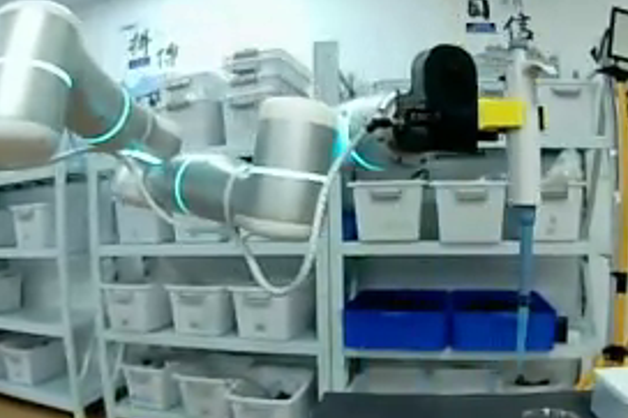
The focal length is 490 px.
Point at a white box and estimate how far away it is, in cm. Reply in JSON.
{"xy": [472, 206], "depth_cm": 174.1}
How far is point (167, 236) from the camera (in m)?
2.257
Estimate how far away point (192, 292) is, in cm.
214.2
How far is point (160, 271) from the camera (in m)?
2.640
